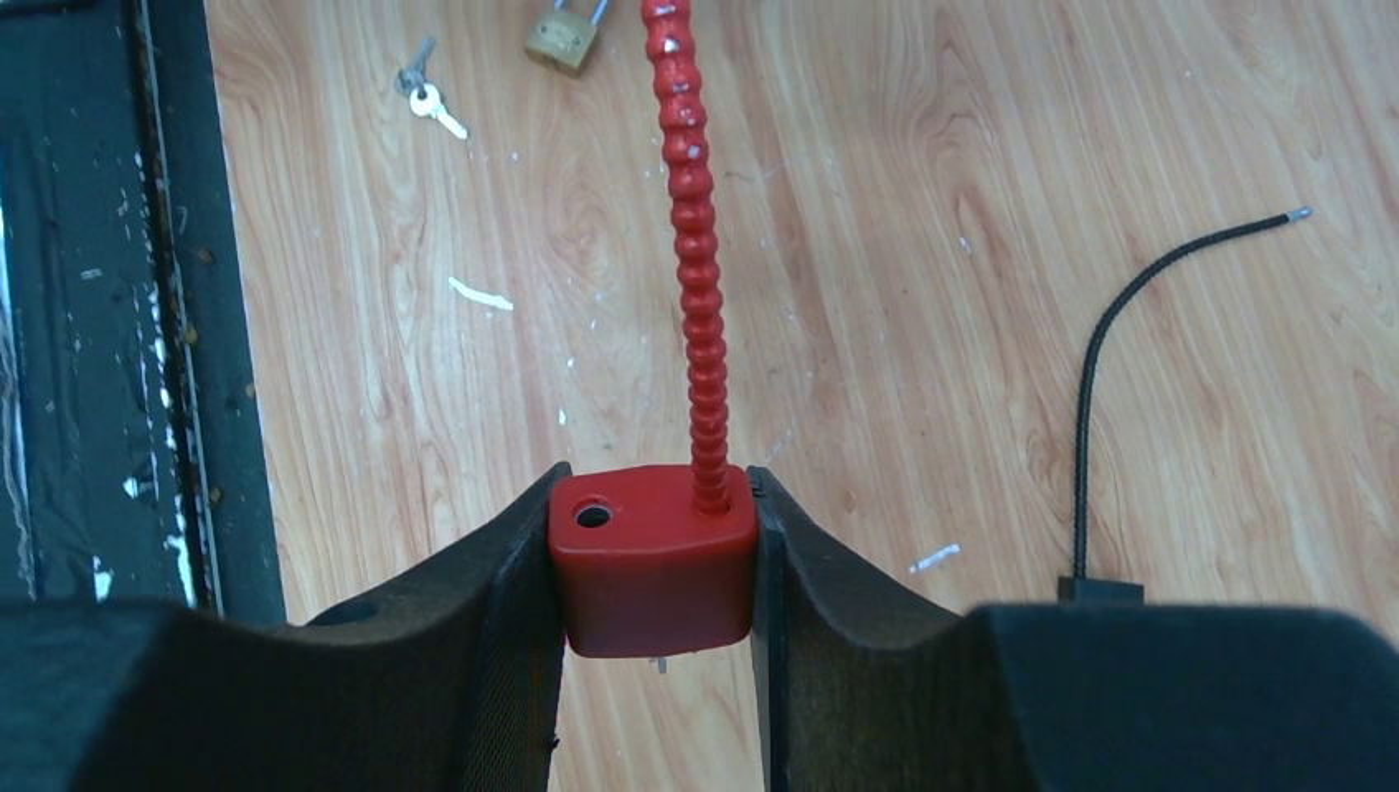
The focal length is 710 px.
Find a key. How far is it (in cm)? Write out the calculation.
Location: (424, 103)
Edge pixels: (416, 91), (464, 139)
Apparent size = sqrt((464 - 416)^2 + (139 - 91)^2) = 68 px
Actual size: about 3.5 cm
Depth = focal length * actual size / apparent size = 710 * 3.5 / 68 = 36.5 cm
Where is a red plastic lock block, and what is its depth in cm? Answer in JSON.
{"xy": [654, 561], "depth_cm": 10.9}
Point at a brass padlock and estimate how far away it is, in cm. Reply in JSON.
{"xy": [561, 42], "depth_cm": 35.4}
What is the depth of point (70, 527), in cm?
31.6
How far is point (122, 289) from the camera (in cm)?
33.5
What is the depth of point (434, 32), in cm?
36.3
